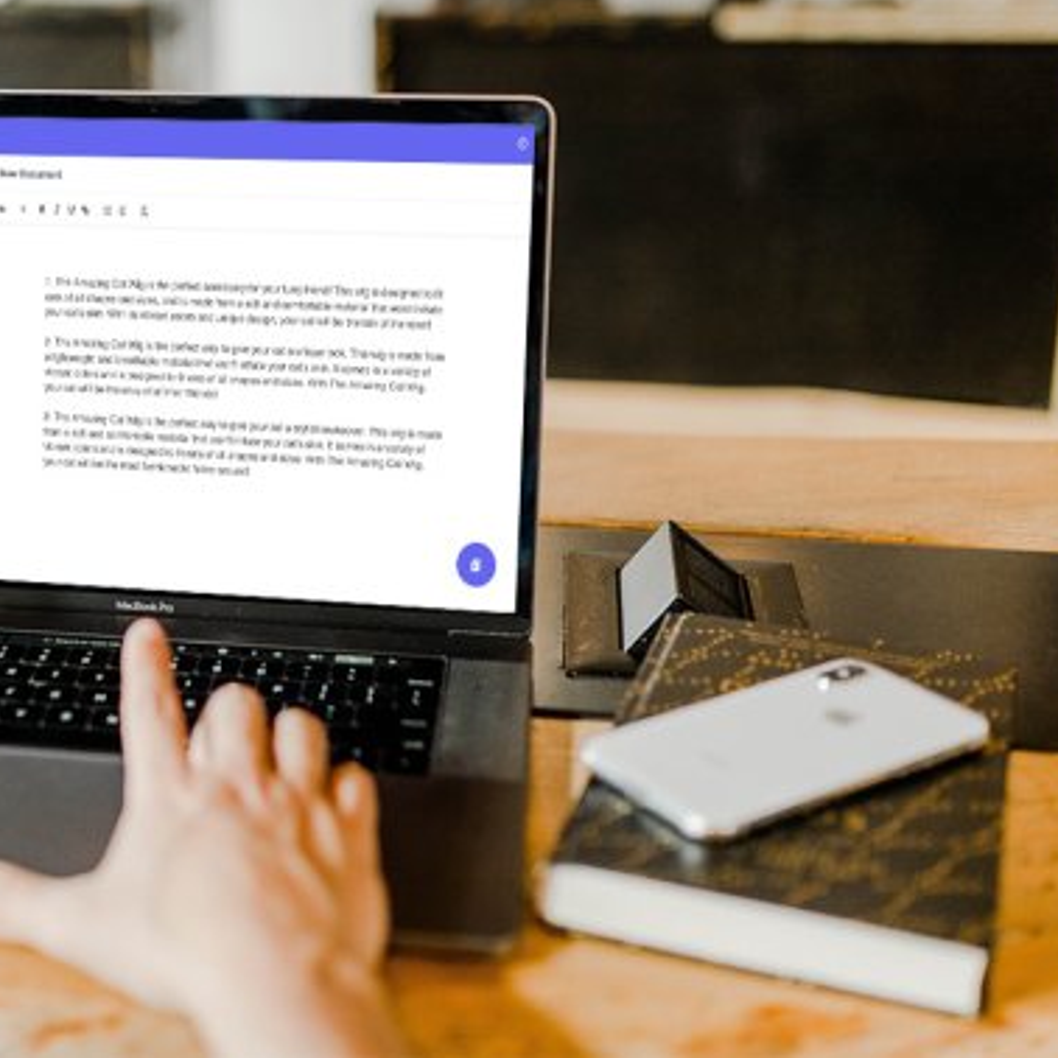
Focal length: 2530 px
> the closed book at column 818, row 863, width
14.1 cm
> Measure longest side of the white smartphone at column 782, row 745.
13.7 cm
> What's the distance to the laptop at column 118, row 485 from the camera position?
103.0 cm
